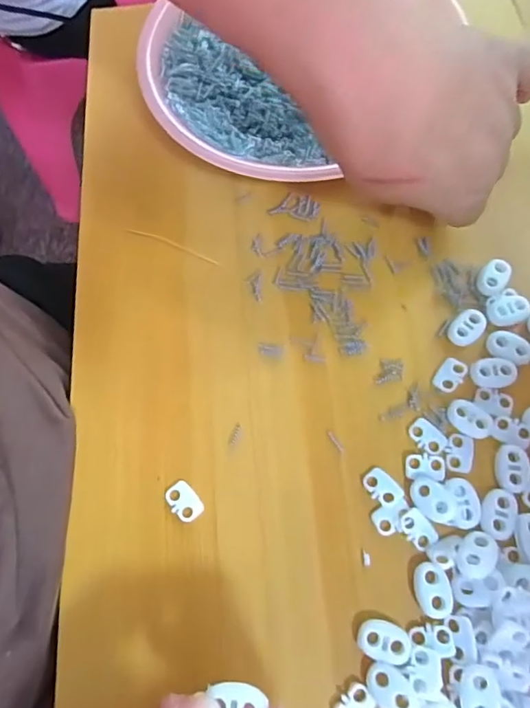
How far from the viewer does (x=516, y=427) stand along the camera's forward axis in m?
0.247

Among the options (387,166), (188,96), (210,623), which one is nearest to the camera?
(387,166)

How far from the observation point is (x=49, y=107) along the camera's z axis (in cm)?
74.6

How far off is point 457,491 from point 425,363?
2.53 inches

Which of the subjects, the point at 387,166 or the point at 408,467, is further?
the point at 408,467

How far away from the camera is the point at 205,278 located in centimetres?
28.4

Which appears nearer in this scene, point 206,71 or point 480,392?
point 480,392

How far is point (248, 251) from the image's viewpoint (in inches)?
11.43

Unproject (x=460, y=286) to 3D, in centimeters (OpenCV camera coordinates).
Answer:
(10.6, -3.6, 27.6)

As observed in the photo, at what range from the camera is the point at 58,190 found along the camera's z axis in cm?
89.7

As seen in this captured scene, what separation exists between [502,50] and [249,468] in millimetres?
213

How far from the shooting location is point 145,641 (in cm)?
22.2

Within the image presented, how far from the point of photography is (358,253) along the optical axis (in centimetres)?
28.6

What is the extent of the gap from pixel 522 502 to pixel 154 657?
178mm

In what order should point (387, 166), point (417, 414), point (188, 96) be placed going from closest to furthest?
1. point (387, 166)
2. point (417, 414)
3. point (188, 96)

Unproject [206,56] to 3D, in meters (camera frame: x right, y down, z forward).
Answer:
(-0.036, -0.180, 0.308)

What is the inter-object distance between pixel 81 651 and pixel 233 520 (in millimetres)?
84

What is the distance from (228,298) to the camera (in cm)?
27.8

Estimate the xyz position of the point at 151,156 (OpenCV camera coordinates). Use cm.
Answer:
(-7.1, -12.4, 32.0)

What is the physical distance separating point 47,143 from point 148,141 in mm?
593

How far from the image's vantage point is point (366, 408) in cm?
25.5

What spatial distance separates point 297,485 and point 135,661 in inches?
4.03
